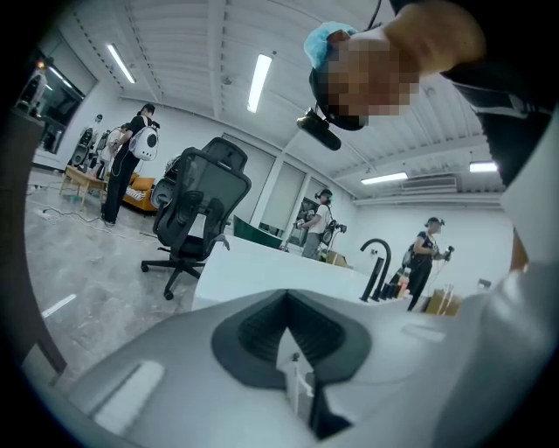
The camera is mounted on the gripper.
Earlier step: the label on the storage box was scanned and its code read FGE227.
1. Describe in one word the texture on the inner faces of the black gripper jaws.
Ribbed
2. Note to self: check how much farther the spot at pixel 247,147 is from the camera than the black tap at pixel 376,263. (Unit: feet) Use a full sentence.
Behind the black tap at pixel 376,263, at a greater camera distance, sits the spot at pixel 247,147, by 8.8 ft.
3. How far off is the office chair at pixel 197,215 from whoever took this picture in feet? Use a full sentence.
The distance between the lens and the office chair at pixel 197,215 is 2.5 ft.
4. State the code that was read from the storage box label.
The code was FGE227
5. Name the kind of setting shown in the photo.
A large indoor workspace
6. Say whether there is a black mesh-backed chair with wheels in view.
Yes, there is a black mesh-backed chair with wheels.
